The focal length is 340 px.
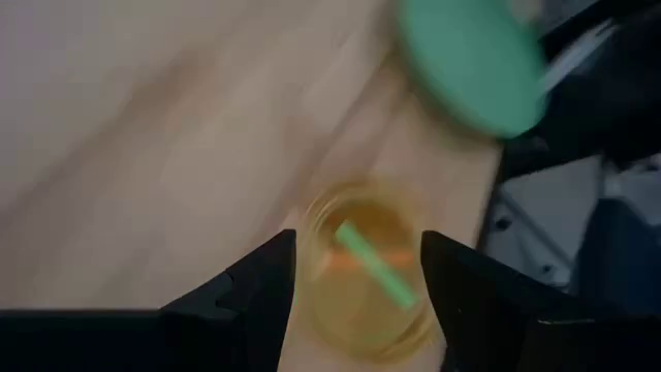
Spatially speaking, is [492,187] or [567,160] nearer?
[492,187]

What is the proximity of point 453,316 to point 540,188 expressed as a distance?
2365 mm

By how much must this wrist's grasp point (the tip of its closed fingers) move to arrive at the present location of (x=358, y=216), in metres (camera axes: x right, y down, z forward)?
(0.013, 0.005, 0.190)

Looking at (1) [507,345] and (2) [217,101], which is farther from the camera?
(2) [217,101]

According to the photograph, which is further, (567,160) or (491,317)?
(567,160)

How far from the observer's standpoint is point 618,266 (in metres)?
1.127

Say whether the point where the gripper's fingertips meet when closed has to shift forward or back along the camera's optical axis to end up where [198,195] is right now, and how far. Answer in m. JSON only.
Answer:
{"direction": "forward", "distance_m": 0.126}

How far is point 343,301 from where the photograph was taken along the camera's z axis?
0.894 ft

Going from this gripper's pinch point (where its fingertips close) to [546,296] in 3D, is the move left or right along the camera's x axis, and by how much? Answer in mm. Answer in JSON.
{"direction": "right", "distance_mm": 31}

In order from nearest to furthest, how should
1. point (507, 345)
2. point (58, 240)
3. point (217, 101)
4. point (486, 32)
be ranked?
point (507, 345) < point (58, 240) < point (217, 101) < point (486, 32)

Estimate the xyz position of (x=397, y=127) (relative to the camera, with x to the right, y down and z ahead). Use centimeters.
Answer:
(6.7, -6.5, 35.1)

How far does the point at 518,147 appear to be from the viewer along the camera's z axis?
0.461 metres

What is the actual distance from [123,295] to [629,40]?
658 mm

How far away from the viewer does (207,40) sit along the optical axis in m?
0.266

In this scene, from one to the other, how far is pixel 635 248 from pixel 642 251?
50mm

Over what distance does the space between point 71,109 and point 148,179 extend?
0.062 m

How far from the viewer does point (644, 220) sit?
131.7cm

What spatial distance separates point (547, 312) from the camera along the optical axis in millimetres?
57

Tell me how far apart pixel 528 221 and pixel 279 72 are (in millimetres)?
2005

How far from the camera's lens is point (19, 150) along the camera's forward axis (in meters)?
0.191

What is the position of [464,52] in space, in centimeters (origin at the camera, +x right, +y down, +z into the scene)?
(17.4, -18.2, 44.1)

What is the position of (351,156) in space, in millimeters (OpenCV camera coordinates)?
(17, -31, 312)

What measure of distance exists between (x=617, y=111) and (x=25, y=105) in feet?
2.413

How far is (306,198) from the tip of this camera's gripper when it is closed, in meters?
0.172

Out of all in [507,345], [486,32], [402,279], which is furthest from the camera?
[486,32]

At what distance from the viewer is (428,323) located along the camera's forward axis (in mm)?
310

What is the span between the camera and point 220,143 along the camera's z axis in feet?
0.828
